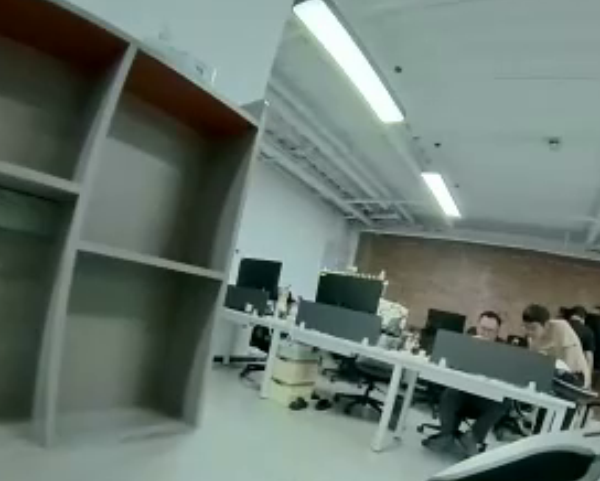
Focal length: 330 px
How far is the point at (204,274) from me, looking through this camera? The point at (204,274) sits about 20.4 inches away.
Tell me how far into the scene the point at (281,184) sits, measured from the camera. I'd say 177.6 inches.
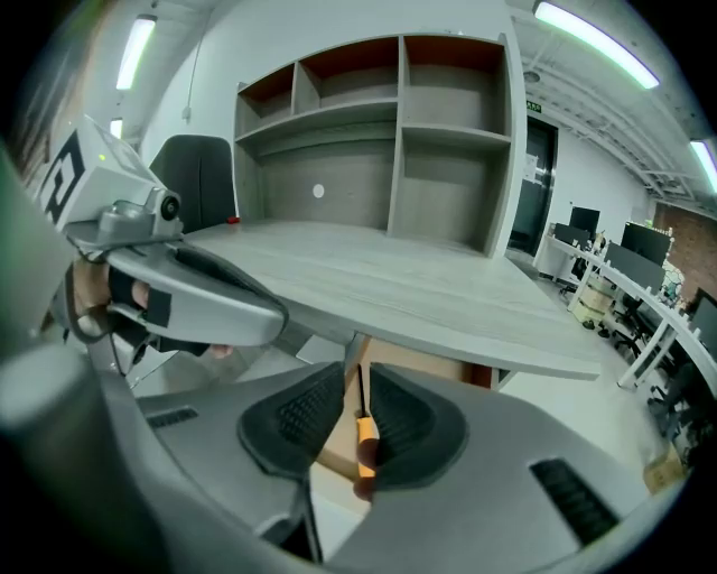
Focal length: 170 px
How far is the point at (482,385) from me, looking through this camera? The point at (482,385) sits about 6.9 inches away.
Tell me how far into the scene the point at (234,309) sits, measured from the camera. I'd say 2.9 inches.
